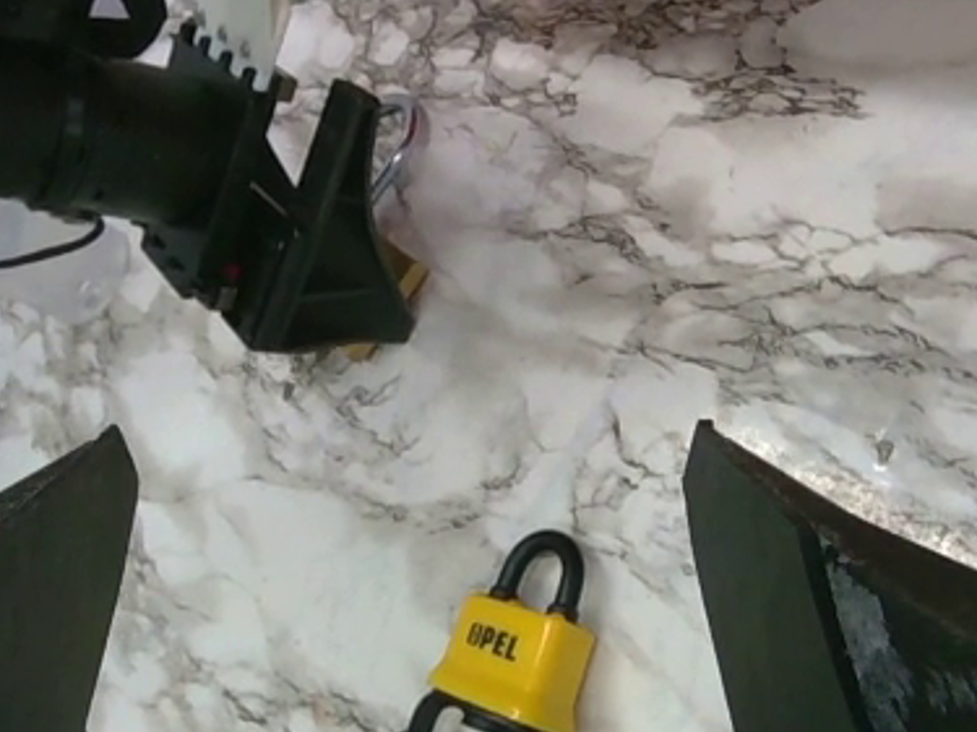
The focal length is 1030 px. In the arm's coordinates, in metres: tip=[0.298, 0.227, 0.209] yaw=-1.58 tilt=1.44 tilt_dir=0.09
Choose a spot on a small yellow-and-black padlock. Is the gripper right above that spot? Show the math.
Small yellow-and-black padlock: pixel (511, 665)
Where the gripper would land: (836, 684)
Gap right in the picture ~ -0.089 m
Gap up in the picture ~ 0.012 m
Picture right, in the arm's axes = (cos(yaw), sin(yaw)) = (cos(-1.58), sin(-1.58)) = (-0.009, -1.000)
Picture up, in the arm's axes = (-sin(yaw), cos(yaw)) = (1.000, -0.009)
Move = gap right * picture right + gap up * picture up = -0.089 * (-0.009, -1.000) + 0.012 * (1.000, -0.009) = (0.013, 0.089) m
Target = tip + move = (0.298, 0.227) + (0.013, 0.089) = (0.311, 0.316) m
Length of the move = sqrt(0.013**2 + 0.089**2) = 0.090 m
Lined up (within 0.02 m)? 0.090 >= 0.02, so no
